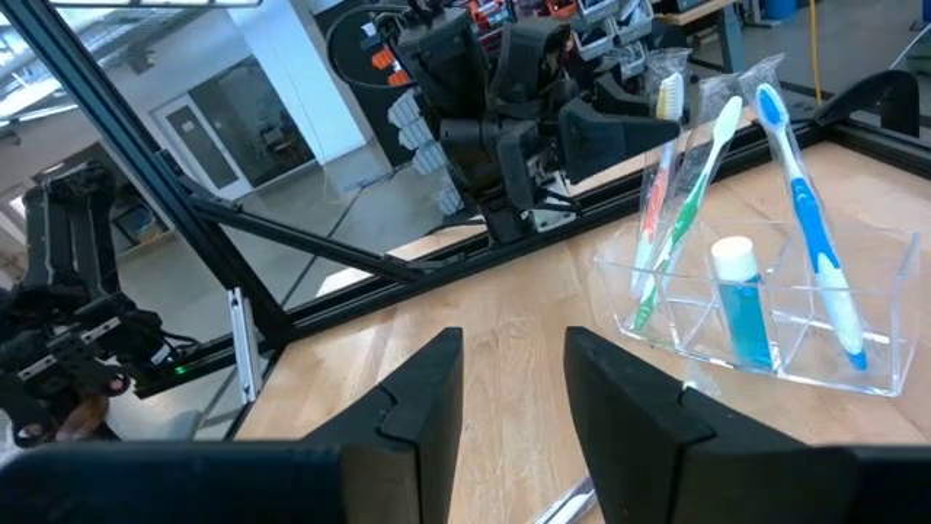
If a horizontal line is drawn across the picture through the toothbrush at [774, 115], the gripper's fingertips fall below it.
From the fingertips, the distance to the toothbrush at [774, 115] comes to 26.0cm.
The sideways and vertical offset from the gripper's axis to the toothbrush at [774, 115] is 17.0cm right and 4.2cm up.
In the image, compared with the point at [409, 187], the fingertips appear lower.
